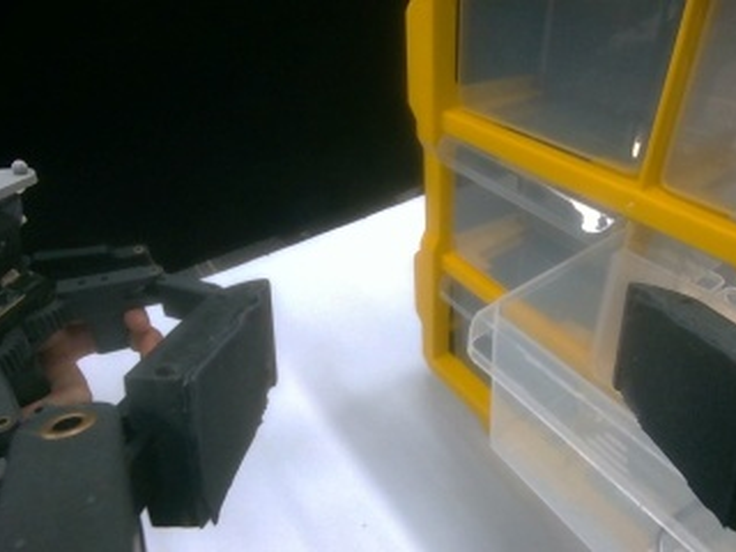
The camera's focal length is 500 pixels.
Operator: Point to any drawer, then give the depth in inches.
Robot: (557, 392), 5.6 inches
